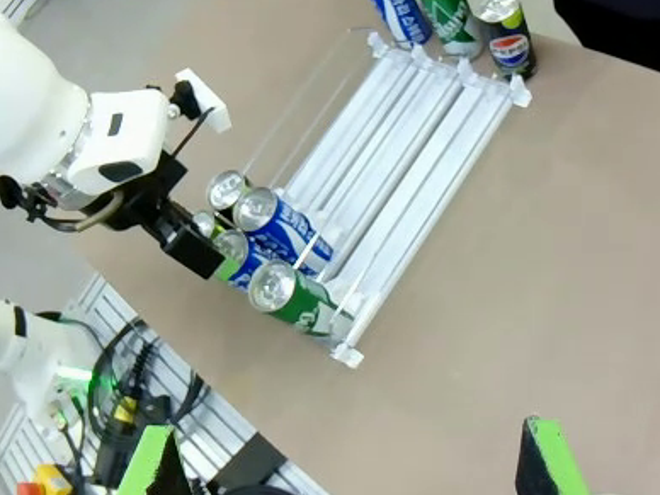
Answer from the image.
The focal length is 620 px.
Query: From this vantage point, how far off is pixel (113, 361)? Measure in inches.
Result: 40.9 in
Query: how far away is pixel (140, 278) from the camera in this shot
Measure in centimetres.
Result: 88.1 cm
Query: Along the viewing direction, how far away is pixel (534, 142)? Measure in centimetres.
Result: 66.8 cm
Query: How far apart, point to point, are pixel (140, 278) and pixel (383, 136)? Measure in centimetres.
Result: 40.7 cm
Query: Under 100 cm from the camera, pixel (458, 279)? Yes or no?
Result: yes
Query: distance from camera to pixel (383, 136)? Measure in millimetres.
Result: 765 mm
